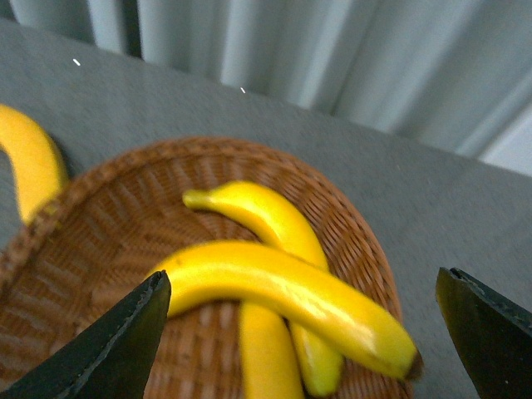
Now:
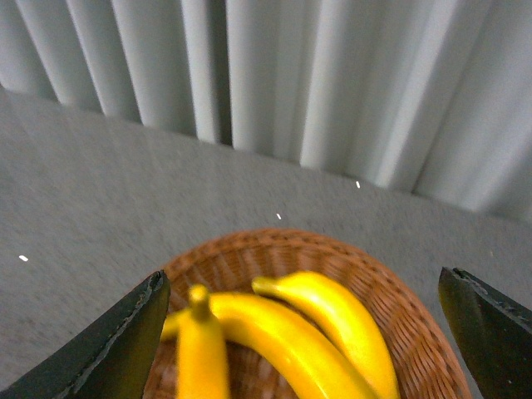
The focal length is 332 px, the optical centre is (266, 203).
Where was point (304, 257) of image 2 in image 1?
[237, 166]
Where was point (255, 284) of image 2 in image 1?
[186, 198]
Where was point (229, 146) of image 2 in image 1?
[139, 58]
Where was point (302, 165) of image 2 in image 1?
[224, 83]
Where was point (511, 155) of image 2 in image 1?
[418, 77]
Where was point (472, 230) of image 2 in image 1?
[383, 148]
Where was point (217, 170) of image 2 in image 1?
[128, 84]
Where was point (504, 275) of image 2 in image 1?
[408, 185]
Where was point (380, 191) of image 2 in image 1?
[303, 112]
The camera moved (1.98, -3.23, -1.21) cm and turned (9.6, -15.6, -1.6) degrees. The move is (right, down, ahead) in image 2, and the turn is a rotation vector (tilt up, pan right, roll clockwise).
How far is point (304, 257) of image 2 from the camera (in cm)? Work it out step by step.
Same point in image 1: (237, 166)
Lens distortion: small
Corrected for the turn = (237, 166) rotated by (-9.6, 15.6, 1.6) degrees = (329, 222)
Disparity in y = 222 − 257 = -35 px
Pixels from centre = 222 − 203 = 19 px
Depth = (focal length × move down − pixels from centre × move ahead) ÷ disparity = (332 × (-3.23) − 19 × (-1.21)) ÷ (-35) = (-1072.36 − (-22.99)) ÷ (-35) = -1049.37 ÷ (-35) = 30.0 cm
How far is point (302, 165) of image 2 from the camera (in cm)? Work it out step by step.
Same point in image 1: (224, 83)
Lens distortion: small
Corrected for the turn = (224, 83) rotated by (-9.6, 15.6, 1.6) degrees = (318, 143)
Disparity in y = 143 − 165 = -22 px
Pixels from centre = 143 − 203 = -60 px
Depth = (focal length × move down − pixels from centre × move ahead) ÷ disparity = (332 × (-3.23) − (-60) × (-1.21)) ÷ (-22) = (-1072.36 − 72.6) ÷ (-22) = -1144.96 ÷ (-22) = 52.0 cm
